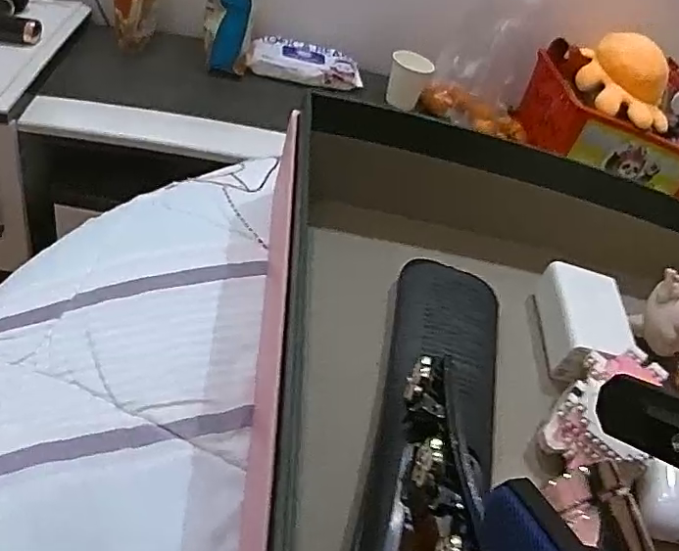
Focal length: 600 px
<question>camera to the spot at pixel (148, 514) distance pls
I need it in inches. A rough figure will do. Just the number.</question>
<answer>6</answer>
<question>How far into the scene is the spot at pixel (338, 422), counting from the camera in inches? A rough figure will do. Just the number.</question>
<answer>8</answer>
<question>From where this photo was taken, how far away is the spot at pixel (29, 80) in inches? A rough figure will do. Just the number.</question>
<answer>31</answer>
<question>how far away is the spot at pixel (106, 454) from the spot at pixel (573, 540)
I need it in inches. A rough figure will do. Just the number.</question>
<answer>6</answer>
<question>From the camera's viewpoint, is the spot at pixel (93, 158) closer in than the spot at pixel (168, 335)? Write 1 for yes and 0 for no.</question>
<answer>0</answer>
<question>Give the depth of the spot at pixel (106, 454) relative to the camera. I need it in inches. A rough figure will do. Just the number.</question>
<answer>7</answer>
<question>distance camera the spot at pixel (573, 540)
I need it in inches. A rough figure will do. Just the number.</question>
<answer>4</answer>
